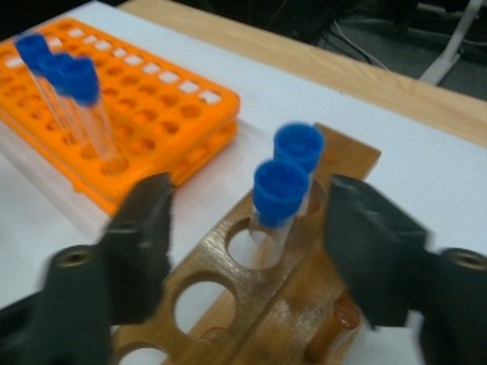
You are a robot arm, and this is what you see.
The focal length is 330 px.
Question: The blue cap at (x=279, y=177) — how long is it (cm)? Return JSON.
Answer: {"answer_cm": 2.2}

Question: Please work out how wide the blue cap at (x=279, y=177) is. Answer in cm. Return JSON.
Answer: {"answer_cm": 1.4}

